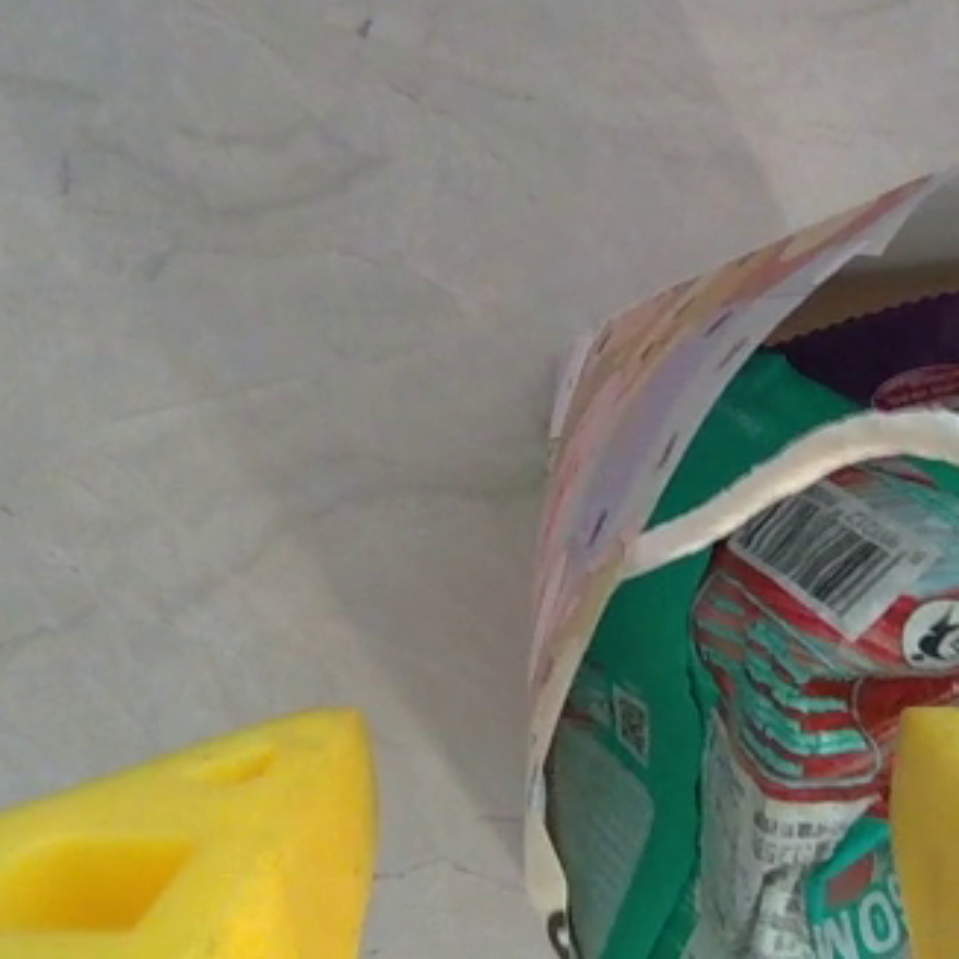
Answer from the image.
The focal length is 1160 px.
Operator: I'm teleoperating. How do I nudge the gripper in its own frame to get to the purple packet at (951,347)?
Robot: 66 millimetres right / 33 millimetres down / 143 millimetres forward.
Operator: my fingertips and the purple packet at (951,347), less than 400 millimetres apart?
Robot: Yes.
